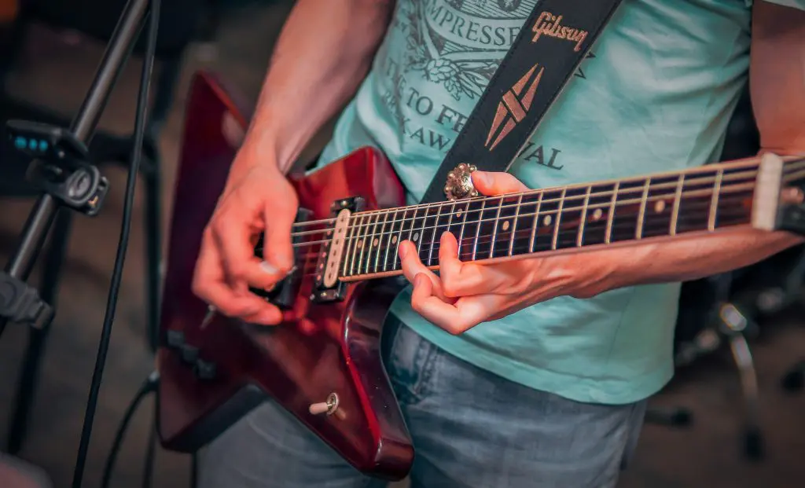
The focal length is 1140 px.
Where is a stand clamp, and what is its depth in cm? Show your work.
Pixel: (60, 165)
Edge pixels: (14, 120), (101, 206)
Apparent size = sqrt((101 - 14)**2 + (206 - 120)**2) = 122 px
True size ~ 11.0 cm
Depth = focal length * true size / apparent size = 1140 * 11.0 / 122 = 102.8 cm
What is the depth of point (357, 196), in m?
1.178
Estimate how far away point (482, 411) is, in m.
1.119
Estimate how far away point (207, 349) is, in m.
1.321
